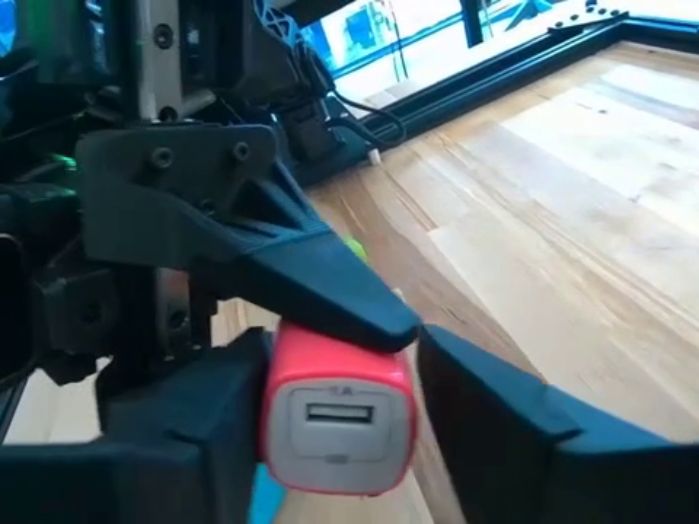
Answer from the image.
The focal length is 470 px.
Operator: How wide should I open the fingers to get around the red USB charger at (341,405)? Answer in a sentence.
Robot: My estimate is 2.7 centimetres.
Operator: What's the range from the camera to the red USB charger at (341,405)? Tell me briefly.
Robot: Looks like 8.3 centimetres.
